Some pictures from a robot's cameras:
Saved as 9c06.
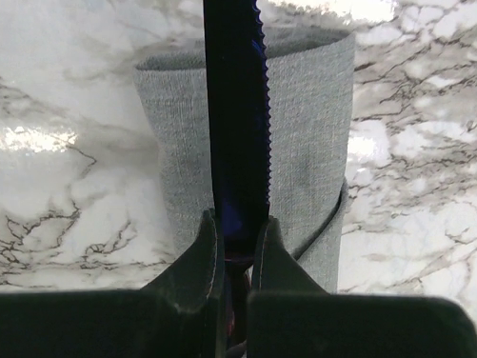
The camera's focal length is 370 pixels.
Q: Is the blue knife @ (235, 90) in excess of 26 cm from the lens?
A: no
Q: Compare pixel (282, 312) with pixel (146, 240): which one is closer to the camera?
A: pixel (282, 312)
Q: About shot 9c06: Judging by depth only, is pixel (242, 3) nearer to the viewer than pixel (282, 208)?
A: yes
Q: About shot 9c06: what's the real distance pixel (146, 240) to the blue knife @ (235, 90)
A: approximately 11.4 cm
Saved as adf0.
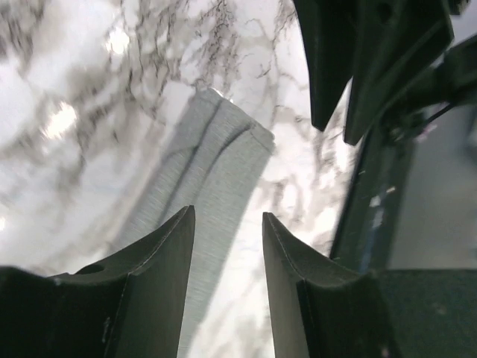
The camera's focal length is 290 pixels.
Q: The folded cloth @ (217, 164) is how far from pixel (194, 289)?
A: approximately 11.7 cm
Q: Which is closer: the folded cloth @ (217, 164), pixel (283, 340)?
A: pixel (283, 340)
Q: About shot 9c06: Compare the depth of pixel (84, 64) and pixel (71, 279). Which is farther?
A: pixel (71, 279)
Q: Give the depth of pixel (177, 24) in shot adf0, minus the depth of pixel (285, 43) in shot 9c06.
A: 10.1 cm
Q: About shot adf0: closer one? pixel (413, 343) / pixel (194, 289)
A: pixel (413, 343)
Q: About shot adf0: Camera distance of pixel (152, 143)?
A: approximately 24.9 cm
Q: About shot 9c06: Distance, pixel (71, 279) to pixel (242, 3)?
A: approximately 16.2 cm
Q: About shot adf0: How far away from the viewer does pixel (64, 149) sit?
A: approximately 21.0 cm
